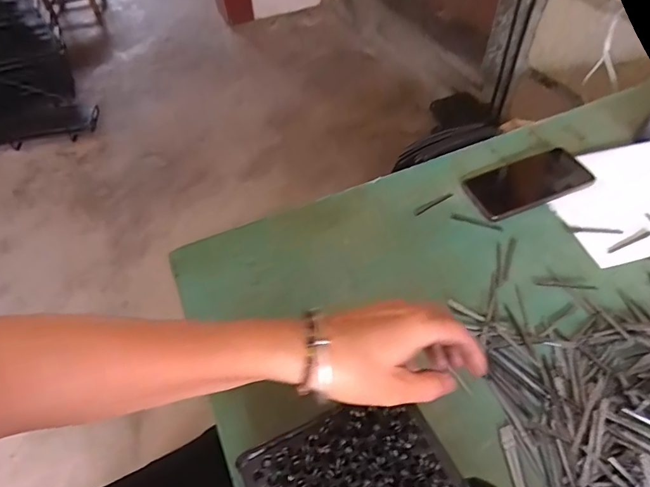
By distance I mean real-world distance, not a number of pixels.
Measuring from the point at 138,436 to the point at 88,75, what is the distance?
5.861 ft

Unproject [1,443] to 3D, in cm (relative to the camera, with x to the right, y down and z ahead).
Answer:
(-72.6, 44.9, 95.4)

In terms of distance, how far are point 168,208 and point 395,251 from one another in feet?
3.95

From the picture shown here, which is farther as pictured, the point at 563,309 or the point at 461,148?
the point at 461,148

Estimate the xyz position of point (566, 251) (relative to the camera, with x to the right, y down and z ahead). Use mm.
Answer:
(294, 9, 519)

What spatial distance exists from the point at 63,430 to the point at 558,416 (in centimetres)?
108.1

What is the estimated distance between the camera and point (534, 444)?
1.246ft

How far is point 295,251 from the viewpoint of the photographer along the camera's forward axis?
51.8 cm

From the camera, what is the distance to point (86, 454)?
1.03 m

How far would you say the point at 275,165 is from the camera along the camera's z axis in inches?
63.09

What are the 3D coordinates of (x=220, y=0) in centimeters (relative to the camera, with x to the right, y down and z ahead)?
(-49.3, -113.9, 200.3)

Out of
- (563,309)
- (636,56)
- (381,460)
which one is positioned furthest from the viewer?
(636,56)

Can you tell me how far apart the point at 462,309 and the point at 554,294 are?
4.43 inches

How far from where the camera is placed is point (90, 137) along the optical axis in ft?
5.53

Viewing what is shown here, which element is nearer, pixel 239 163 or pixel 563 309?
pixel 563 309

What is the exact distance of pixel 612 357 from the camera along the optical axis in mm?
429

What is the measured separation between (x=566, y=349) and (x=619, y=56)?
0.86 m

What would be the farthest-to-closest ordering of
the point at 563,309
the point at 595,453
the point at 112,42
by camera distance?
the point at 112,42 > the point at 563,309 > the point at 595,453

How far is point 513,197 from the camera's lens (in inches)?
22.43

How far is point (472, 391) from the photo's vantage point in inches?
16.29

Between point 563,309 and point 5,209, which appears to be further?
point 5,209

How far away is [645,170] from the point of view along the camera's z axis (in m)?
0.59

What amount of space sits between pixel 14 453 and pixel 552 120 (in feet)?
4.24
